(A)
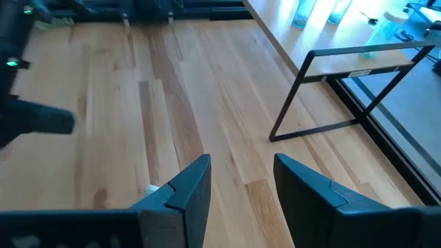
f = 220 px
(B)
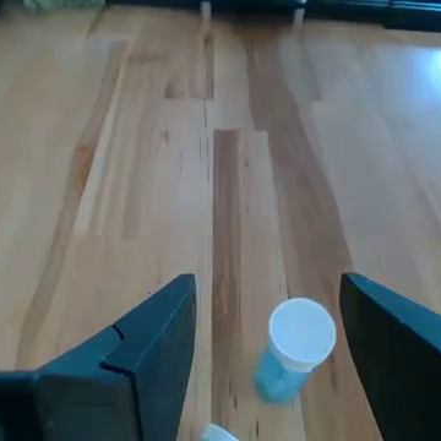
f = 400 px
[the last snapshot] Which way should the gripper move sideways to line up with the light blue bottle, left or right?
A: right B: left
A
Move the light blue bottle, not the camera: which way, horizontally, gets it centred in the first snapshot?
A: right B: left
B
